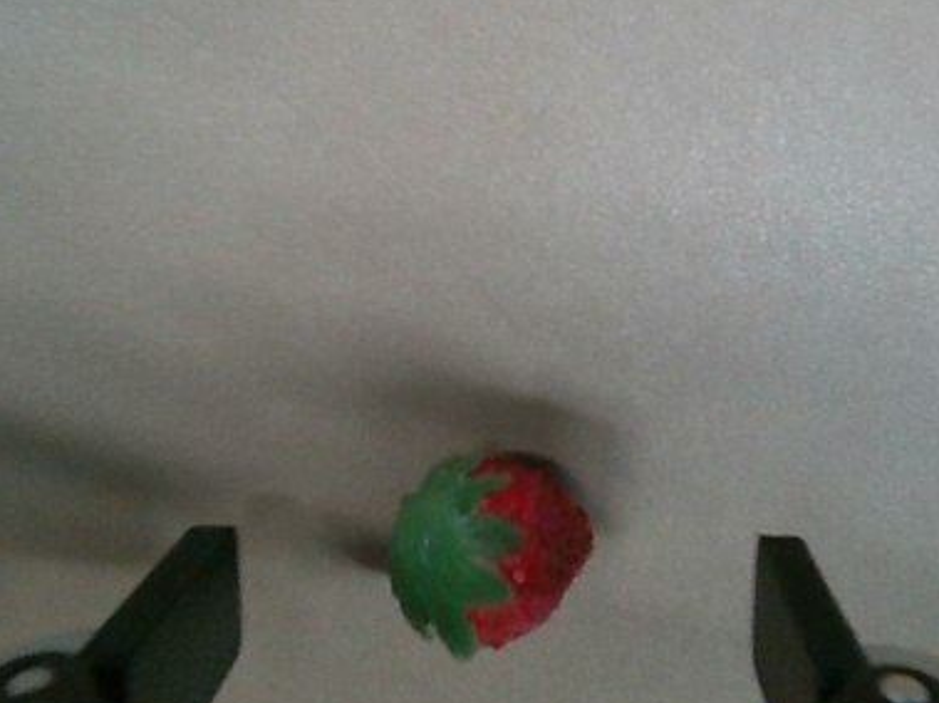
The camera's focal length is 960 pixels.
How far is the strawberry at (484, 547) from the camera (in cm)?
15.8
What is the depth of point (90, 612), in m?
0.157
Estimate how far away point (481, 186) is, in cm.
15.9
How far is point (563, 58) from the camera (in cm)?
15.9
